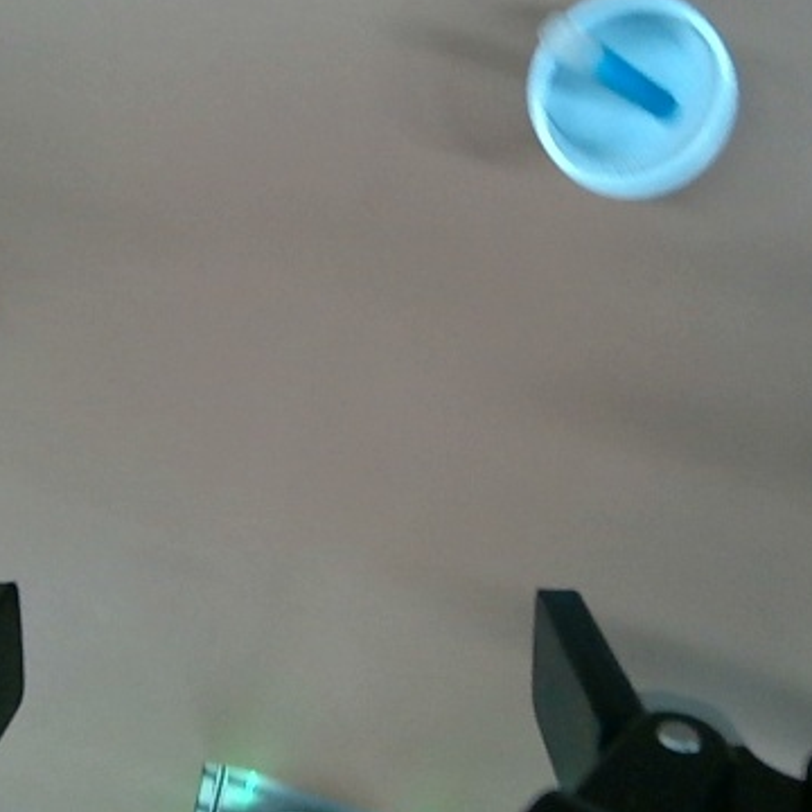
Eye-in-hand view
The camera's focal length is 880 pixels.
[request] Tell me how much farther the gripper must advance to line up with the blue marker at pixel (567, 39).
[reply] About 257 mm, forward only.
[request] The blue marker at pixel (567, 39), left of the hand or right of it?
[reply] Hmm, right.
